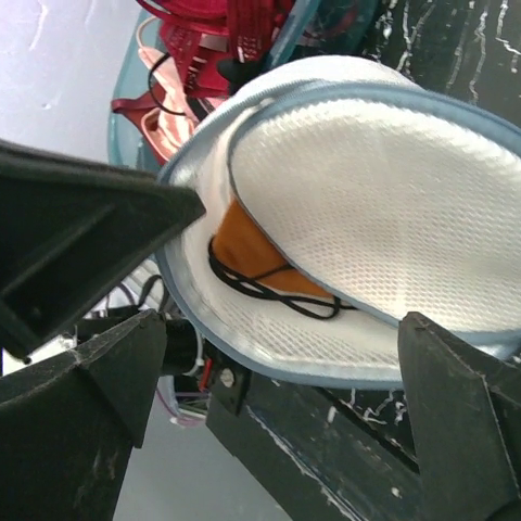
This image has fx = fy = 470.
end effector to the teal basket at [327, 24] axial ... 27.1 cm
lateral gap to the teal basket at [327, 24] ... 2.9 cm right
